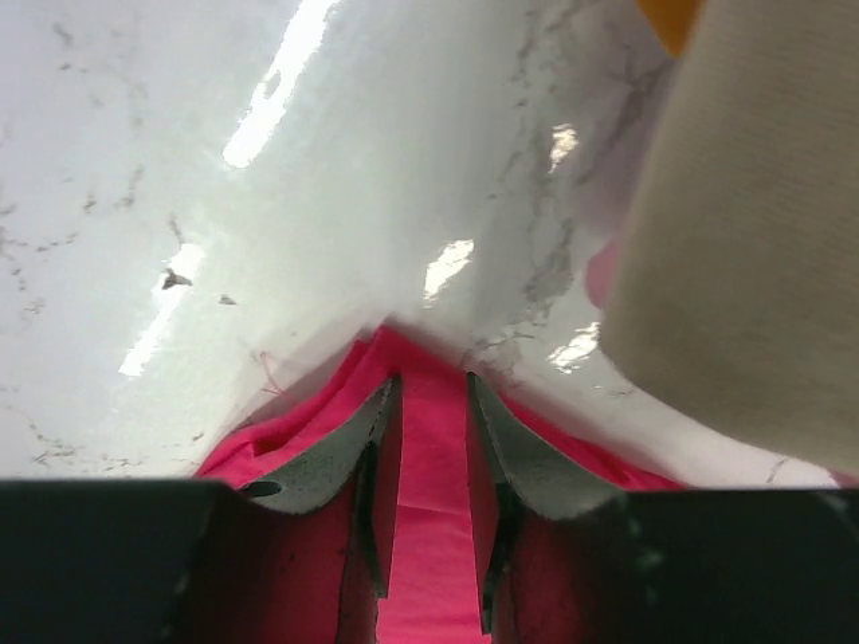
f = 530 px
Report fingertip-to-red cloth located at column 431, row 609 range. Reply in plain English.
About 0.190 meters from the red cloth located at column 431, row 609.
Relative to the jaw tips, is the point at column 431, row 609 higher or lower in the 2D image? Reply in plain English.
In the 2D image, the point at column 431, row 609 appears lower than the jaw tips.
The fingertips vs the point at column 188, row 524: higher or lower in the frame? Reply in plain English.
The fingertips are higher in the frame.
